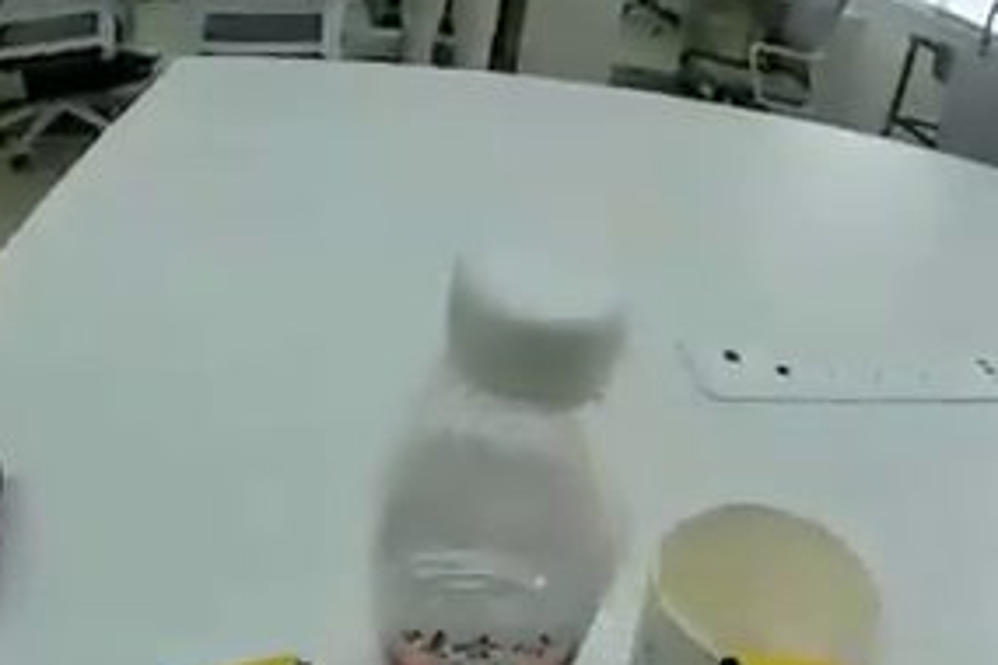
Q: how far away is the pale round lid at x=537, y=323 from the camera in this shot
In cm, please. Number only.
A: 11.4
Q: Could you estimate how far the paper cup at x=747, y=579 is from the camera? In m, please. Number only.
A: 0.202
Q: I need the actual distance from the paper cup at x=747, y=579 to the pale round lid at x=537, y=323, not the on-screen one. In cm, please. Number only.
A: 13.1
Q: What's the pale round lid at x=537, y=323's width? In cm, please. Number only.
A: 2.8
